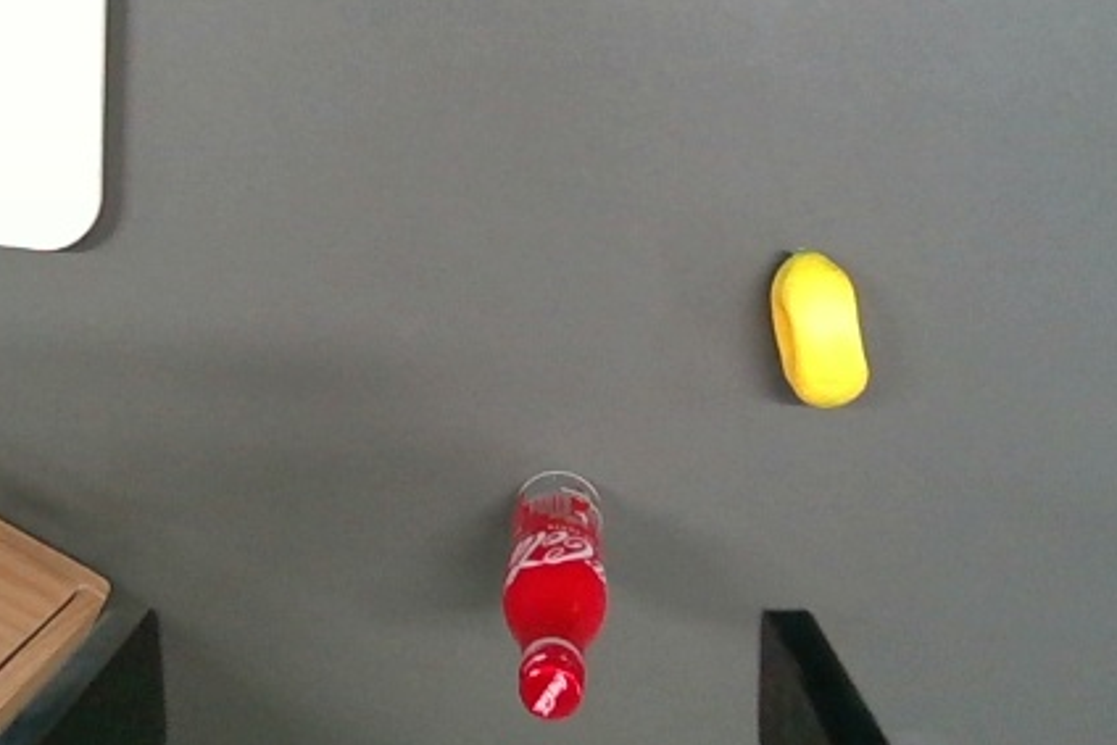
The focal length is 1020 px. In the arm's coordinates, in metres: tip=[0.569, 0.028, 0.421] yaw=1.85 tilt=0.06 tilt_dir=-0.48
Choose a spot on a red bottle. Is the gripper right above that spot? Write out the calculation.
Red bottle: at (557, 577)
Spot straight below the gripper: (533, 244)
Gap right in the picture ≈ 0.013 m
Gap up in the picture ≈ -0.145 m
Picture right, in the arm's axes = (cos(yaw), sin(yaw)) = (cos(1.85), sin(1.85)) = (-0.276, 0.961)
Picture up, in the arm's axes = (-sin(yaw), cos(yaw)) = (-0.961, -0.276)
Move = gap right × picture right + gap up × picture up = 0.013 × (-0.276, 0.961) + (-0.145) × (-0.961, -0.276) = (0.136, 0.053) m
Target = tip + move = (0.569, 0.028) + (0.136, 0.053) = (0.705, 0.081) m
Distance to move = √(0.136² + 0.053²) = 0.146 m
Lined up (within 0.02 m)? 0.146 ≥ 0.02, so no
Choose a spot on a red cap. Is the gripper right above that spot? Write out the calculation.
Red cap: at (549, 675)
Spot straight below the gripper: (533, 244)
Gap right in the picture ≈ 0.010 m
Gap up in the picture ≈ -0.159 m
Picture right, in the arm's axes = (cos(yaw), sin(yaw)) = (cos(1.85), sin(1.85)) = (-0.276, 0.961)
Picture up, in the arm's axes = (-sin(yaw), cos(yaw)) = (-0.961, -0.276)
Move = gap right × picture right + gap up × picture up = 0.010 × (-0.276, 0.961) + (-0.159) × (-0.961, -0.276) = (0.150, 0.053) m
Target = tip + move = (0.569, 0.028) + (0.150, 0.053) = (0.719, 0.081) m
Distance to move = √(0.150² + 0.053²) = 0.159 m
Lined up (within 0.02 m)? 0.159 ≥ 0.02, so no
